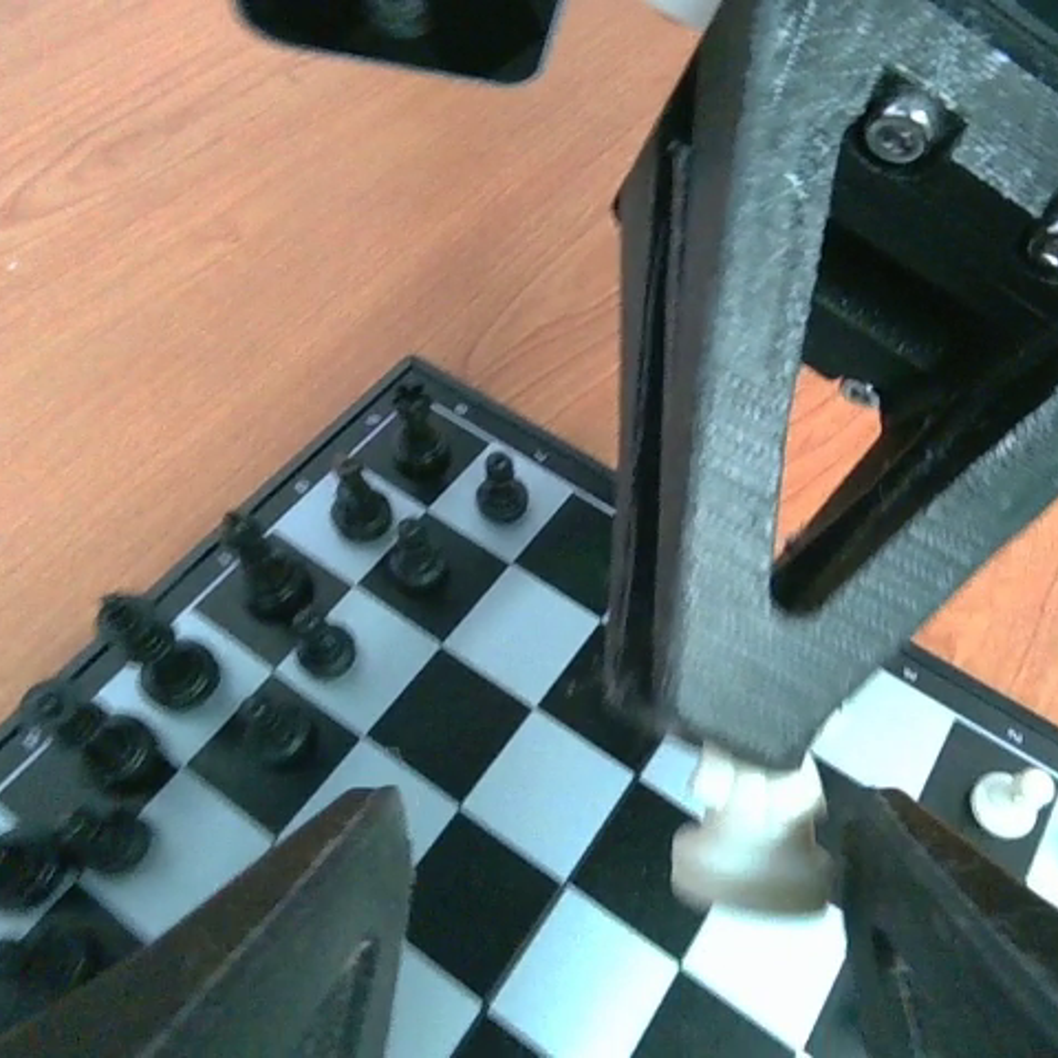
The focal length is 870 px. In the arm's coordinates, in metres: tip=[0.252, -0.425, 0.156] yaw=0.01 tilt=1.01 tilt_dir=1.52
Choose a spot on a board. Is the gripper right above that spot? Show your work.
Board: pixel (552, 946)
Where the gripper would land: (577, 969)
Error right in the image ≈ -0.006 m
Error up in the image ≈ 0.005 m
Image right, in the arm's axes = (cos(yaw), sin(yaw)) = (cos(0.01), sin(0.01)) = (1.000, 0.010)
Image up, in the arm's axes = (-sin(yaw), cos(yaw)) = (-0.010, 1.000)
Move = error right * image right + error up * image up = -0.006 * (1.000, 0.010) + 0.005 * (-0.010, 1.000) = (-0.006, 0.005) m
Target = tip + move = (0.252, -0.425) + (-0.006, 0.005) = (0.246, -0.420) m
Distance to move = sqrt((-0.006)^2 + 0.005^2) = 0.008 m
Lined up (within 0.02 m)? 0.008 < 0.02, so yes
